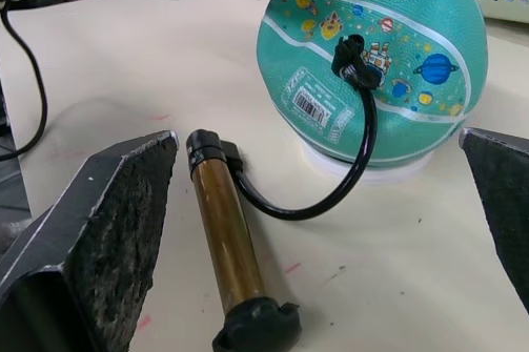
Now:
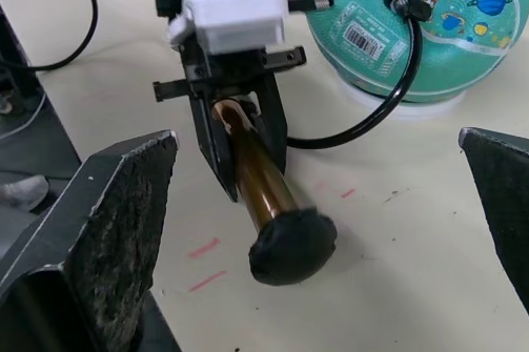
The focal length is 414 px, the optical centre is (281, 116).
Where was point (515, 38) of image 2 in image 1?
[470, 104]
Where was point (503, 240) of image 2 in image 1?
on the gripper
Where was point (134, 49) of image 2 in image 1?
[109, 105]
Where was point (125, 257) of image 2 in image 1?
on the gripper
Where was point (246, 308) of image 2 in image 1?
out of view
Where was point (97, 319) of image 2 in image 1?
on the gripper
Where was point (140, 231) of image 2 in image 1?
on the gripper
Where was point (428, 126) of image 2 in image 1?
[387, 193]
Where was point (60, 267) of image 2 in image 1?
on the gripper
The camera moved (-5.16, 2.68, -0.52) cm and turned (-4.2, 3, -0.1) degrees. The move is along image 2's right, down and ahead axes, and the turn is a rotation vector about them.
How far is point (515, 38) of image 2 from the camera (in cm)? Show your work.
Match in image 1: (470, 104)
Lens distortion: small
Corrected for the turn = (470, 104) rotated by (4.2, -3, 0.1) degrees = (445, 74)
Parallax in x = 445 − 515 = -70 px
Pixels from centre = 445 − 281 = 164 px
Depth = (focal length × move right − pixels from centre × move ahead) ÷ parallax = (414 × (-5.16) − 164 × (-0.52)) ÷ (-70) = (-2136.24 − (-85.28)) ÷ (-70) = -2050.96 ÷ (-70) = 29.3 cm
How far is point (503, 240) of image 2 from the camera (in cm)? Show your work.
Match in image 1: it moves with the camera, so can't triangulate
Depth by eye ≈ 8.4 cm
